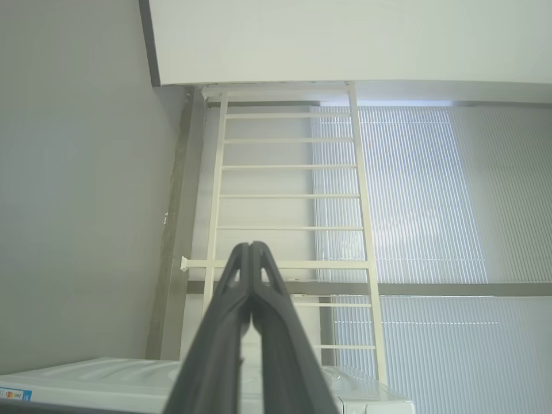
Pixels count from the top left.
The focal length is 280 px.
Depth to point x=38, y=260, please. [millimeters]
Around 600 millimeters
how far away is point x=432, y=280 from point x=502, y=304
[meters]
Around 0.307 meters
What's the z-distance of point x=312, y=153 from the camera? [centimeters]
Around 143.4 centimeters
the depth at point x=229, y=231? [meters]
Around 1.340 meters
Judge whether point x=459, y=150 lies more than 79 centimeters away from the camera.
Yes
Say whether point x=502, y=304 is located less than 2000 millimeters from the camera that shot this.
Yes
